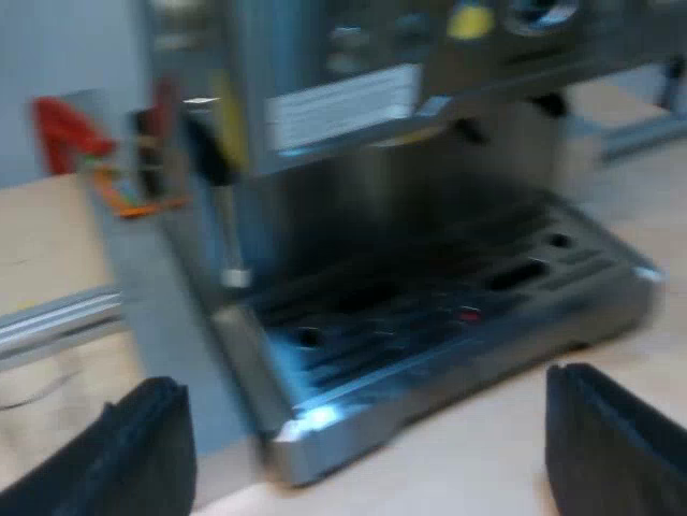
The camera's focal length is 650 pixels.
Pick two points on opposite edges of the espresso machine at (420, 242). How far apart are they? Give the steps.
Real size: about 36.1 cm
Endpoints: (172, 242), (620, 242)
Size in the image = 620 - 172 = 448 px
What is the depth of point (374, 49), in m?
0.28
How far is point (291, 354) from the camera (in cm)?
43.3
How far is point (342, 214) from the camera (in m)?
0.47
